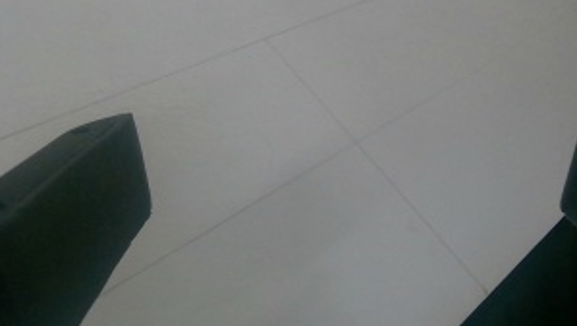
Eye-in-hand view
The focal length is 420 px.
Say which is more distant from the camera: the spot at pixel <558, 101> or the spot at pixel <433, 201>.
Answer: The spot at pixel <558, 101>.
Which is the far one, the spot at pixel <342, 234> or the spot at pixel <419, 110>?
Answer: The spot at pixel <419, 110>.
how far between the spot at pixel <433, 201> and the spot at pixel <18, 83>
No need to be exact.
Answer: About 228mm.
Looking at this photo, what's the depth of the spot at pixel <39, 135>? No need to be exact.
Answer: About 214mm.
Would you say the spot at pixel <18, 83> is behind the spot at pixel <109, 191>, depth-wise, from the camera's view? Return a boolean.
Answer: True
